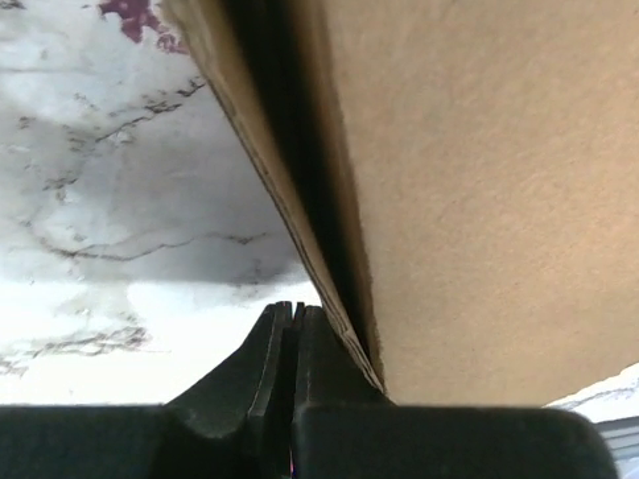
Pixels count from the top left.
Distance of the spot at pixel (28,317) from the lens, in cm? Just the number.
13.7

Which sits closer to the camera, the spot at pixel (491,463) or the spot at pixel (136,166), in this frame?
spot at pixel (491,463)

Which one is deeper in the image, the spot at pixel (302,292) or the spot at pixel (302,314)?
spot at pixel (302,292)

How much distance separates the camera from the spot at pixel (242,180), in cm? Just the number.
12.9

